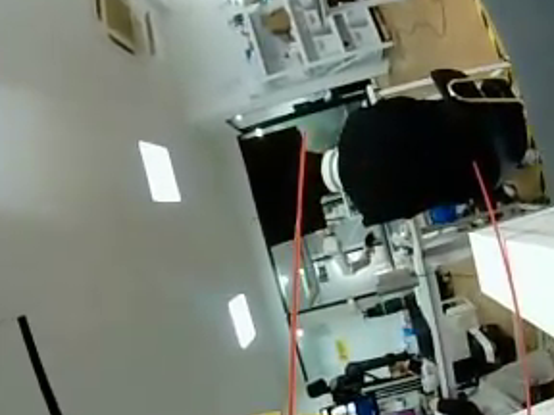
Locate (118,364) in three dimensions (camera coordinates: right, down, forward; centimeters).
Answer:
(-104.8, 100.2, 236.4)

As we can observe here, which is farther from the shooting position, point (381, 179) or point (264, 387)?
point (264, 387)

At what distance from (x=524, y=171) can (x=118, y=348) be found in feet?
8.833

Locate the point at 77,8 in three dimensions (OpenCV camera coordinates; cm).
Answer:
(-171.4, -174.6, 289.8)

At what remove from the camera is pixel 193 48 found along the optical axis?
15.896 feet

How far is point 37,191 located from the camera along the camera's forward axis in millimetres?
2099

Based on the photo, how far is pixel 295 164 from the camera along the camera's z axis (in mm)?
2193

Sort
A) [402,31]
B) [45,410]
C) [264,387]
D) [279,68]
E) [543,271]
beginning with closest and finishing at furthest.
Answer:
[543,271]
[45,410]
[402,31]
[279,68]
[264,387]

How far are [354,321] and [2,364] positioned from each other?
4831 millimetres

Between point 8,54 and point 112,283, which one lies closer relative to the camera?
point 8,54

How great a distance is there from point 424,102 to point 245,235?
4.824 m

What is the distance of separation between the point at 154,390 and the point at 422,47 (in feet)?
11.286

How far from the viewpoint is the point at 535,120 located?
0.353 meters

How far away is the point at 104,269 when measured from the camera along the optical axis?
8.445 feet

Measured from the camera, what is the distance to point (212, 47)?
15.723ft

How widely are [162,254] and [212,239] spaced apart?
1.287m

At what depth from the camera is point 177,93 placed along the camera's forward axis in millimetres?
4758

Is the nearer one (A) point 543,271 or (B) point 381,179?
(A) point 543,271

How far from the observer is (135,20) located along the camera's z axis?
13.107 ft

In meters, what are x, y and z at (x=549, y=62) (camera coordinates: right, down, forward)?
(0.244, -0.138, 0.291)

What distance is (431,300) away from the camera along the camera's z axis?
1.742m

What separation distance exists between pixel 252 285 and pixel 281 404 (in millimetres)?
1794

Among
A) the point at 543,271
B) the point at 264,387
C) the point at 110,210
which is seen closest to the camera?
the point at 543,271
